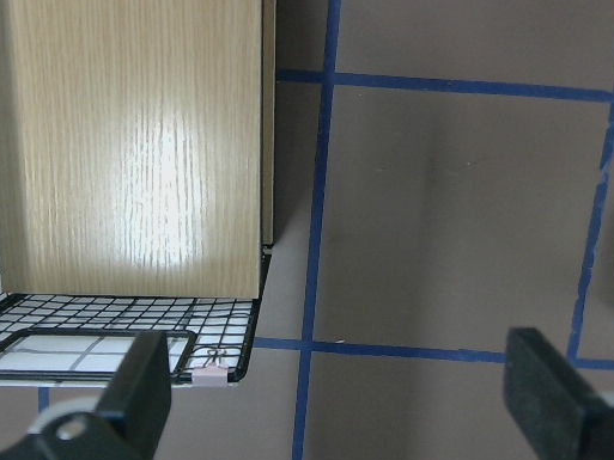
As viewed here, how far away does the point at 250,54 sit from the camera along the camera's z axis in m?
0.416

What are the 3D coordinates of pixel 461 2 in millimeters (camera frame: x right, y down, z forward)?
(129, -190, 459)

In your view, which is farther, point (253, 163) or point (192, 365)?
point (253, 163)

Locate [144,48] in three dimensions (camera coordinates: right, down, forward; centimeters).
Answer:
(-11.7, -13.1, 39.0)

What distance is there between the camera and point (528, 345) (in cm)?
13.1

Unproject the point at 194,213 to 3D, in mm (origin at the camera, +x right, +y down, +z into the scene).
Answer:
(-87, -13, 425)

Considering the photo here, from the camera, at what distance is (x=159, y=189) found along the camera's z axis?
0.412 metres

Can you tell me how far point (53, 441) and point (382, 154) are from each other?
40.9cm

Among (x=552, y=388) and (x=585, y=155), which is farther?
(x=585, y=155)

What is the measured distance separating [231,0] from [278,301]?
9.92 inches

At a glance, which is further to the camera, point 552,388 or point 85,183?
point 85,183

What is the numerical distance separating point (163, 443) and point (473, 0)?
0.475 m

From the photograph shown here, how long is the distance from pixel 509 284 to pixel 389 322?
110 mm

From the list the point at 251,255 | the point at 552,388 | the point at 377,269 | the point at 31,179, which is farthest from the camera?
the point at 377,269

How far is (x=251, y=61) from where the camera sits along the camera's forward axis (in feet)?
1.368

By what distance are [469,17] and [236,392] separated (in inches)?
15.12

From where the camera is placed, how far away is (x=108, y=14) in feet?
1.247

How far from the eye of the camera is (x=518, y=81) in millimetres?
470

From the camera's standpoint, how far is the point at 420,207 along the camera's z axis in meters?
0.483

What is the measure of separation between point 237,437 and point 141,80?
1.067 feet

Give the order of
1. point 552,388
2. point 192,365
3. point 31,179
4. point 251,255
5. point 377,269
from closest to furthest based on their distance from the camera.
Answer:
point 552,388
point 192,365
point 31,179
point 251,255
point 377,269

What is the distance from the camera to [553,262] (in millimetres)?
493

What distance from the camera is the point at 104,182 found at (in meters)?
0.404
